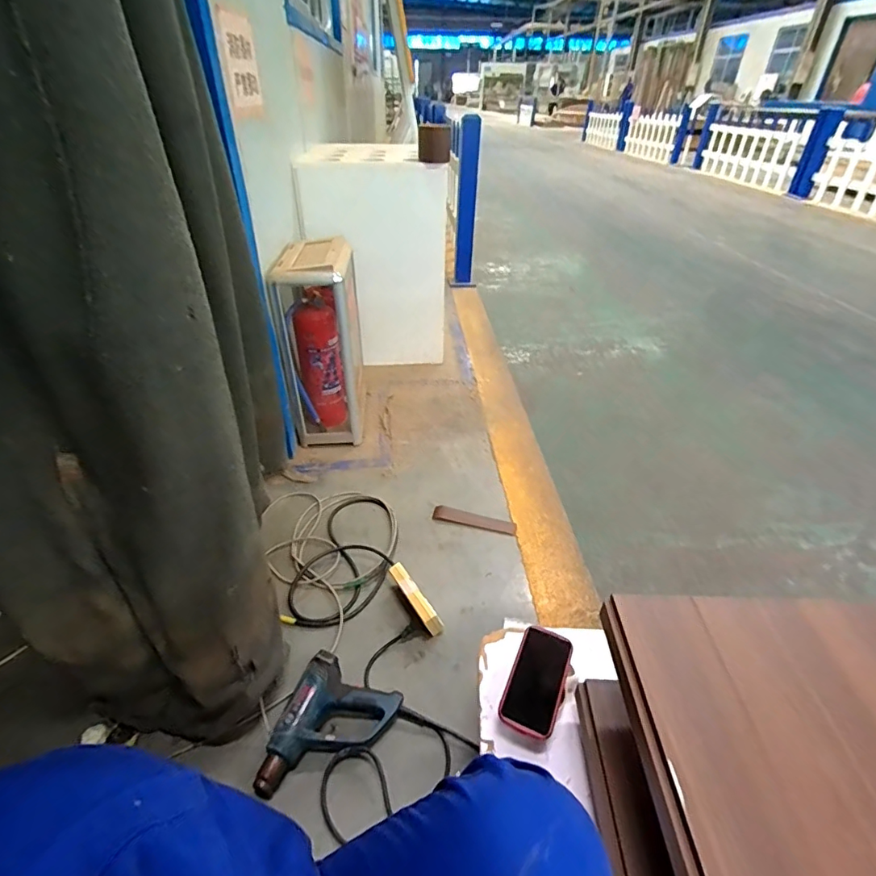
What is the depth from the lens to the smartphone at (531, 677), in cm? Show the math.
Opposite edges: (555, 633), (520, 733)
Physical size across the view ~ 16.9 cm
Size in the image = sqrt((555 - 520)**2 + (733 - 633)**2) = 106 px
Focal length ~ 480 px
Depth = focal length * physical size / size in the image = 480 * 16.9 / 106 = 76.5 cm
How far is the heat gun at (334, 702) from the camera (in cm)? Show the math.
Opposite edges: (337, 657), (256, 795)
Physical size across the view ~ 29.1 cm
Size in the image = sqrt((337 - 256)**2 + (795 - 657)**2) = 160 px
Depth = focal length * physical size / size in the image = 480 * 29.1 / 160 = 87.3 cm
